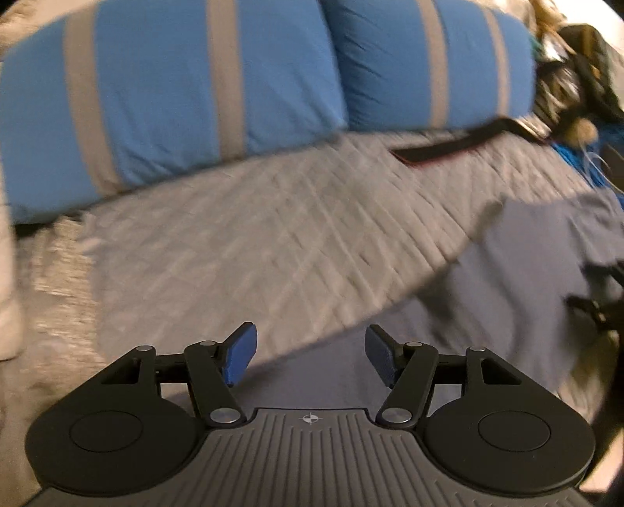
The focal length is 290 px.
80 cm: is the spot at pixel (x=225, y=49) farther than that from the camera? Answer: no
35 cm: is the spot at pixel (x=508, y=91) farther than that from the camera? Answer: yes
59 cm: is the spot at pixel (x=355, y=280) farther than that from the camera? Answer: no
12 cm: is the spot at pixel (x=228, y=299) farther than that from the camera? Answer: yes
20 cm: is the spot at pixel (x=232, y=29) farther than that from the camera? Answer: yes
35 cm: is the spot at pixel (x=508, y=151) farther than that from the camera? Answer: yes
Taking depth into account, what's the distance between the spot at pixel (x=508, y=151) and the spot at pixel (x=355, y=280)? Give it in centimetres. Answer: about 47.5 cm
